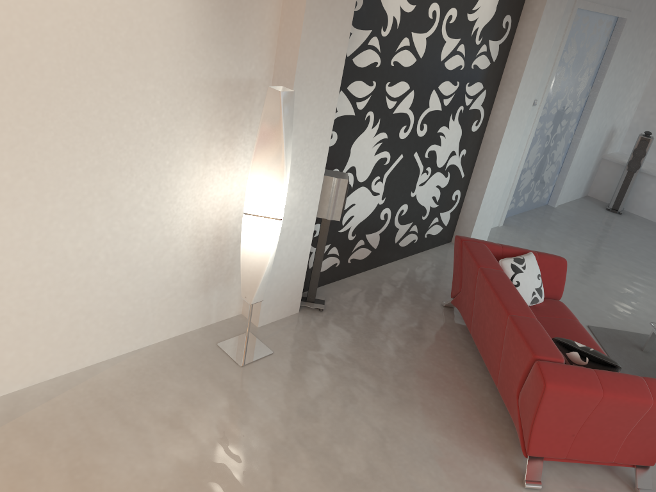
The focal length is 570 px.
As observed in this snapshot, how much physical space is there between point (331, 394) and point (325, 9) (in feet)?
7.69

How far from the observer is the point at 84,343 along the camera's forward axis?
3.38 metres

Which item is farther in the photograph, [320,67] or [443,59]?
[443,59]

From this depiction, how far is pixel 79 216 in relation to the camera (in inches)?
118

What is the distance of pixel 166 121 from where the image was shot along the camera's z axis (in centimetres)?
311

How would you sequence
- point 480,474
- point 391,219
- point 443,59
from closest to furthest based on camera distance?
point 480,474 → point 443,59 → point 391,219

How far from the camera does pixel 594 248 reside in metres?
6.72

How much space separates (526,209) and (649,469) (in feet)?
14.9

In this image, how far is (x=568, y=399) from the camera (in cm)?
302

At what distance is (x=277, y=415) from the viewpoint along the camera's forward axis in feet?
11.1

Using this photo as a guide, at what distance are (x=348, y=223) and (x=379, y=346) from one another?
108cm

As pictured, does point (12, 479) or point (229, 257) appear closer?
point (12, 479)

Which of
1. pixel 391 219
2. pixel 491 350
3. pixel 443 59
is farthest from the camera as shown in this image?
pixel 391 219

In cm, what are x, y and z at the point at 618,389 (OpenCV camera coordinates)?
(157, 77, 306)

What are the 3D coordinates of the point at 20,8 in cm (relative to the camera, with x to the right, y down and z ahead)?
(-130, -100, 240)

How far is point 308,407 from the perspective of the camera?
11.5 ft

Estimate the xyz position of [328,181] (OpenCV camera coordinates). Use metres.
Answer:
(0.01, -0.45, 4.00)

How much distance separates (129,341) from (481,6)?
12.3 ft

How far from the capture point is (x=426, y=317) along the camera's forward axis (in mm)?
4678

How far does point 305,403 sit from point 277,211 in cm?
121

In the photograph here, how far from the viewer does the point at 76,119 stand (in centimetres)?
277

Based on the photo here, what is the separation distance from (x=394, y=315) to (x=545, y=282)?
1.21m

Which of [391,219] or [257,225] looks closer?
[257,225]
